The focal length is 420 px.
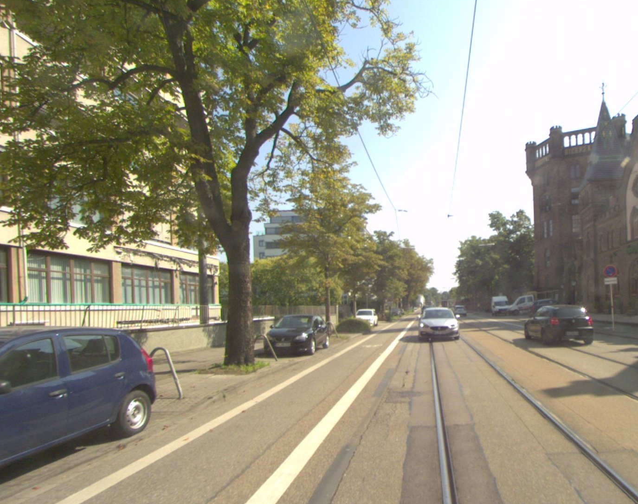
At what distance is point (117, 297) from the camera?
28.3 m

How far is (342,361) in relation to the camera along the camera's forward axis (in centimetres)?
1346

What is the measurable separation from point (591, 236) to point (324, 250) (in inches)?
1003

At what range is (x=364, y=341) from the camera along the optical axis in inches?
824

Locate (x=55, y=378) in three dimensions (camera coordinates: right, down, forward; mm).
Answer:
(-2738, 1450, 5447)

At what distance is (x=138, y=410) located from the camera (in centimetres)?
650

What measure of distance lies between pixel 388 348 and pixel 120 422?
1126 cm

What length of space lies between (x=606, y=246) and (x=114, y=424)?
3603 cm

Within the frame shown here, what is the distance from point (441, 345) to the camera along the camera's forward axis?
16191 millimetres

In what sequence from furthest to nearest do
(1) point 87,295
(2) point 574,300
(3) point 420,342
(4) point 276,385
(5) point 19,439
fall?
1. (2) point 574,300
2. (1) point 87,295
3. (3) point 420,342
4. (4) point 276,385
5. (5) point 19,439

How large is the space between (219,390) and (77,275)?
63.0ft

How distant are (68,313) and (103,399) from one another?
21170mm

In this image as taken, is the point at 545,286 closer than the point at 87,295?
No

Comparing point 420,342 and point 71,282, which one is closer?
point 420,342

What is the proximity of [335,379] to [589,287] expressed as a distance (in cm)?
3413

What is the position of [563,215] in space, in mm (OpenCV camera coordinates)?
(30689, -5041, 47950)

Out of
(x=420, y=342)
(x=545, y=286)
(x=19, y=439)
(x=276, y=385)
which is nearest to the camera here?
(x=19, y=439)

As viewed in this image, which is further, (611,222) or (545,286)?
(545,286)

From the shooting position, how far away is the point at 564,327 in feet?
38.3

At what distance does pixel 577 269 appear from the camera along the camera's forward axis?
126 feet

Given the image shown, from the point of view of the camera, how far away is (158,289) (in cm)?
3289

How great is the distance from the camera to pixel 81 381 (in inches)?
247

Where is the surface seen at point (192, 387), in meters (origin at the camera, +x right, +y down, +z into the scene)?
(-2.55, 2.99, 9.95)
